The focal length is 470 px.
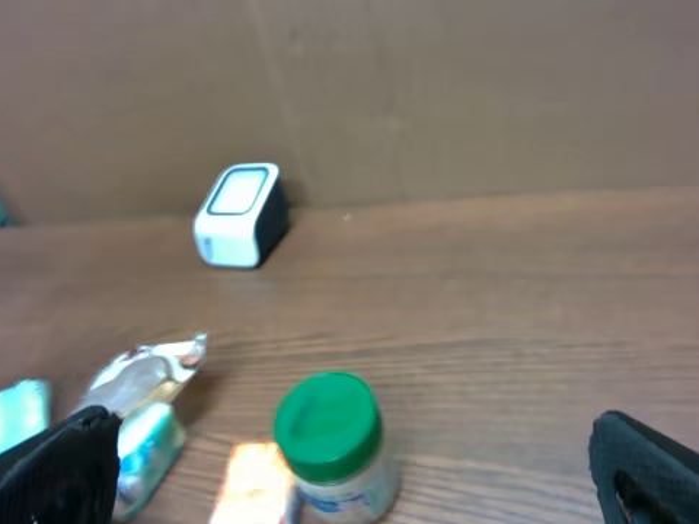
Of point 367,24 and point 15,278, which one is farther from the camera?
point 15,278

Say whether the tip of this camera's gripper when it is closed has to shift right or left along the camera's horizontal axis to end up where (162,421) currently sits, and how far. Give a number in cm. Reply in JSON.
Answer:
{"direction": "left", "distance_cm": 14.8}

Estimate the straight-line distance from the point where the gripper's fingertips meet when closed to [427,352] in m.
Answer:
0.336

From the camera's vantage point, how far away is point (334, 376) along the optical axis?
1.019ft

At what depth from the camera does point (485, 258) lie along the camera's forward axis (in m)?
0.508

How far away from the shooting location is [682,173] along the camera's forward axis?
52.9cm

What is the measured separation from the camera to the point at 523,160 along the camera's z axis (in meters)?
0.573

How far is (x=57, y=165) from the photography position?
0.806 m

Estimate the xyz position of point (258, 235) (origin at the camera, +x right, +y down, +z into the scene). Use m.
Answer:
(-0.110, -0.033, 0.581)

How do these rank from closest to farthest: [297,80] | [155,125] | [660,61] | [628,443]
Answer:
[628,443], [660,61], [297,80], [155,125]

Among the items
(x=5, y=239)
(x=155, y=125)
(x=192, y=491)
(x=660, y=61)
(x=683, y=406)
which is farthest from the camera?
(x=5, y=239)

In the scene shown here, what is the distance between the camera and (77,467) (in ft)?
0.277

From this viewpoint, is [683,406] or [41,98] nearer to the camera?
[683,406]

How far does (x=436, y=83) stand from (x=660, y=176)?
0.936 ft

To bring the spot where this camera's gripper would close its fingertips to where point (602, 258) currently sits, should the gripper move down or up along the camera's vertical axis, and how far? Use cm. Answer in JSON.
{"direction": "up", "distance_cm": 3.8}

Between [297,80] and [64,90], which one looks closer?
[297,80]

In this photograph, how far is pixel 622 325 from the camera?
1.290 ft

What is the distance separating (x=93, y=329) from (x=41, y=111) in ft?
1.316

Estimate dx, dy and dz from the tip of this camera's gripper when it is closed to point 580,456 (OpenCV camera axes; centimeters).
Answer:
(15.3, 9.7, 21.8)

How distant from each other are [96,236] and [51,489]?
2.643 feet

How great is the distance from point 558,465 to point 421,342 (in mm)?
155

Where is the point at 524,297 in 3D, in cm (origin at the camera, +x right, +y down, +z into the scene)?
(16.9, 3.4, 44.6)

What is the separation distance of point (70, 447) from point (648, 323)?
0.428m

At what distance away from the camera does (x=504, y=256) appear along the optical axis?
0.503 m

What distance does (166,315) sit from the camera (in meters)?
0.562

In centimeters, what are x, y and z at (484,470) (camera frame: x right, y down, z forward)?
(9.3, 14.4, 32.1)

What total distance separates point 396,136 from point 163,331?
0.364 meters
